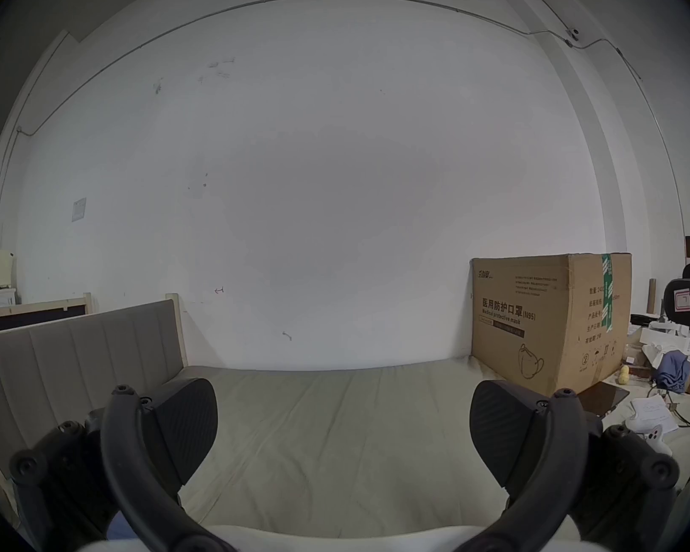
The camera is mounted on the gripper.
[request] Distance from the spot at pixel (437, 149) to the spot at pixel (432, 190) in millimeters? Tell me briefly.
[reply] About 243mm, straight-line.
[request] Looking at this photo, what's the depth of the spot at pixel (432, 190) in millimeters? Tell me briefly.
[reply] Maybe 1095mm.
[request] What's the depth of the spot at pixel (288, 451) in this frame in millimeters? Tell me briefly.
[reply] About 515mm.
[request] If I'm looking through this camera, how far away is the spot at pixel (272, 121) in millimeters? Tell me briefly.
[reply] Somewhere near 1054mm.
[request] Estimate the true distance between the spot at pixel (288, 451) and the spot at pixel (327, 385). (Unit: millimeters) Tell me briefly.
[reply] That's roughly 420mm.
